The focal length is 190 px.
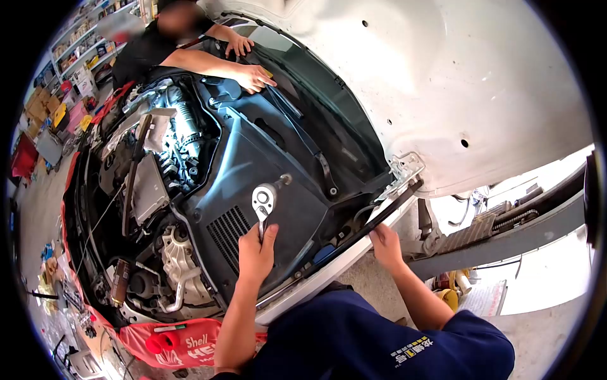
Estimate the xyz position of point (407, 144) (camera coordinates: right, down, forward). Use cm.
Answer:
(20.5, -10.9, 33.1)

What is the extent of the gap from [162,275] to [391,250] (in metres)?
0.771

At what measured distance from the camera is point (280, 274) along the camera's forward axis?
52.7 centimetres

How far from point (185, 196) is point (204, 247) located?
165 millimetres

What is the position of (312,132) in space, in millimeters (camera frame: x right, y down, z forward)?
(62, -421, 1159)

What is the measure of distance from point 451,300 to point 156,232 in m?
2.457

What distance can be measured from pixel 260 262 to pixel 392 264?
29.0 cm

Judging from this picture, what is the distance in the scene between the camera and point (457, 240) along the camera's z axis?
1.173 m

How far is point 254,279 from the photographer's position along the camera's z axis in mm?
321

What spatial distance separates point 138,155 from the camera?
0.475m

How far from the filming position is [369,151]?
70.2 centimetres

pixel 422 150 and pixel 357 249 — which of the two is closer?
pixel 422 150

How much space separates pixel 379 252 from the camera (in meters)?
0.407

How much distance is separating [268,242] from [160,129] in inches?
21.70

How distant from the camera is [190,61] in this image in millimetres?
541

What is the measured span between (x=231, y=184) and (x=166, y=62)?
0.685 m

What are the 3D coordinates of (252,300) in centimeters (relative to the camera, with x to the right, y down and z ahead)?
(-9.5, 19.1, 32.4)

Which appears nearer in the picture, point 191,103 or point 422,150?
point 422,150

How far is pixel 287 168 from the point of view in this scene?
1.911 feet

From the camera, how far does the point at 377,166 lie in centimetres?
69.3
